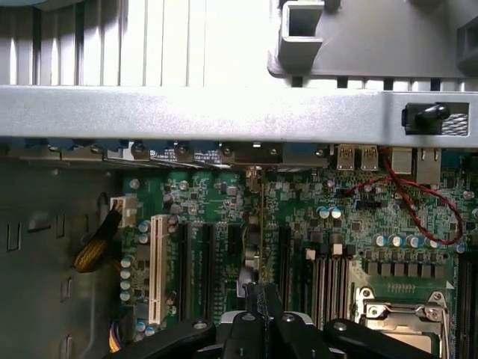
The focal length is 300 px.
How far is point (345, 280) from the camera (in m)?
0.235
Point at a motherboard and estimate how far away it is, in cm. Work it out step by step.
Position in the image: (351, 257)
Endpoints: (123, 245), (461, 256)
Apparent size = √((461 - 123)² + (256 - 245)²) = 338 px
Actual size ≈ 27.6 cm
Depth = focal length · actual size / apparent size = 300 · 27.6 / 338 = 24.5 cm
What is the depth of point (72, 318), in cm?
19.5
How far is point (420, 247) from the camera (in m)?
0.235
